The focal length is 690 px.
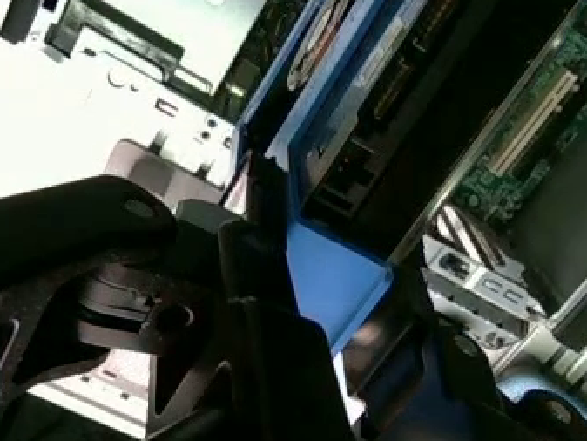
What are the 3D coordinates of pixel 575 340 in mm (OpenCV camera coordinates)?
(168, 72, 406)

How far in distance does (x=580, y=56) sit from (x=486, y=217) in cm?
13.2

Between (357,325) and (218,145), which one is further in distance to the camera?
(218,145)

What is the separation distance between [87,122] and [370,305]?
428 millimetres

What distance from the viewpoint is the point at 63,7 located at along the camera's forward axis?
32.6cm

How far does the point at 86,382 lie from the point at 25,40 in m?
0.383

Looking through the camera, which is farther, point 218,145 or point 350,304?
point 218,145

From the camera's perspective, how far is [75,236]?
9.3 cm

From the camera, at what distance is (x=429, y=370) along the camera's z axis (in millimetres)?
116

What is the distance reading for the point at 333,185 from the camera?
5.47 inches

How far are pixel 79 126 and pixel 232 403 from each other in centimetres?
47.3

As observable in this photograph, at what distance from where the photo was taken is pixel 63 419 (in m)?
1.652

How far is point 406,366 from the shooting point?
12.4cm

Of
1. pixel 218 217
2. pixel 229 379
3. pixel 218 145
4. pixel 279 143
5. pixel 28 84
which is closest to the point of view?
pixel 229 379

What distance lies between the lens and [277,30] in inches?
18.84

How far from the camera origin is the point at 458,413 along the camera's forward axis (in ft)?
0.332

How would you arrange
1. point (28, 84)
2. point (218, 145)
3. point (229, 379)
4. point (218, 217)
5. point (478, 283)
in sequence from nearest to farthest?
point (229, 379) < point (218, 217) < point (218, 145) < point (478, 283) < point (28, 84)

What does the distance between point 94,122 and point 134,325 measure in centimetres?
44.2

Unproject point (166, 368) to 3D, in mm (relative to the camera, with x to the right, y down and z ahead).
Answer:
(-20, 24, 108)

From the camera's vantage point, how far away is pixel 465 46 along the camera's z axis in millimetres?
129

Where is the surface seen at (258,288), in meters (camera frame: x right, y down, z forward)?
(-0.005, 0.010, 0.102)

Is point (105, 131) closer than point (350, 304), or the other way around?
point (350, 304)
